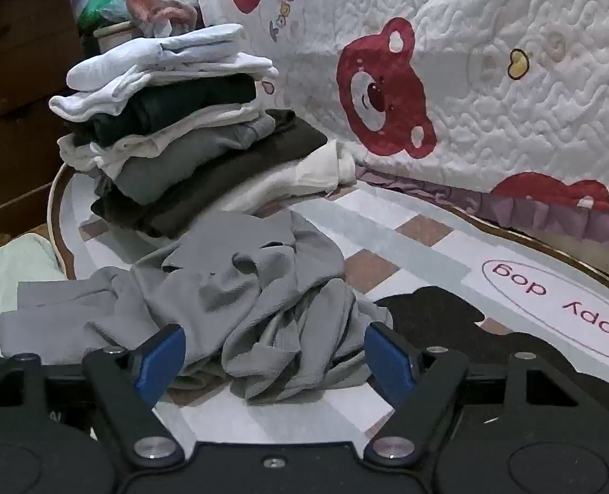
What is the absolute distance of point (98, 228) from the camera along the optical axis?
2.310 feet

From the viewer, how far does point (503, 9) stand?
413 millimetres

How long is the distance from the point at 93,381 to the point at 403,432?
0.062 metres

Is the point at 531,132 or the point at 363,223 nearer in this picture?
the point at 531,132

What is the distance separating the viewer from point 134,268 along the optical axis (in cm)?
46.9

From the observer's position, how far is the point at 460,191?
0.615 m

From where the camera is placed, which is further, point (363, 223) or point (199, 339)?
point (363, 223)

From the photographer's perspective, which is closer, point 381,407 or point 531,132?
point 381,407

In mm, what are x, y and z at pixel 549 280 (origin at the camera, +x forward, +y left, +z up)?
(461, -322, -45)

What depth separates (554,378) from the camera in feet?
0.249

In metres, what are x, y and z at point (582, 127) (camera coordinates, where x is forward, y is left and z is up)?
(0.398, -0.348, 0.144)

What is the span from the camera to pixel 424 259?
0.530 metres

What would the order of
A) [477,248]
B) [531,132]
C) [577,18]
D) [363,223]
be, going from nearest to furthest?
1. [577,18]
2. [531,132]
3. [477,248]
4. [363,223]

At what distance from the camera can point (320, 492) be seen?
0.050 m

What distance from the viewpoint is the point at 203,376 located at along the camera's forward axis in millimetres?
389

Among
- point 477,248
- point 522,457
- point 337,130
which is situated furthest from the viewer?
point 337,130

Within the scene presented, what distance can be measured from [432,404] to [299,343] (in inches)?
12.18

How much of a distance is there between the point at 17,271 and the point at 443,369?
2.261ft

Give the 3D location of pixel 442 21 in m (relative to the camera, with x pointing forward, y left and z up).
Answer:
(0.492, -0.204, 0.320)

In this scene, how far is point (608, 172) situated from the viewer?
0.393m

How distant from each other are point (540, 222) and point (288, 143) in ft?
1.363

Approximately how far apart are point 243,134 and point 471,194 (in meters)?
0.365

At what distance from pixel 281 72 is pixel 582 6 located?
0.658 metres
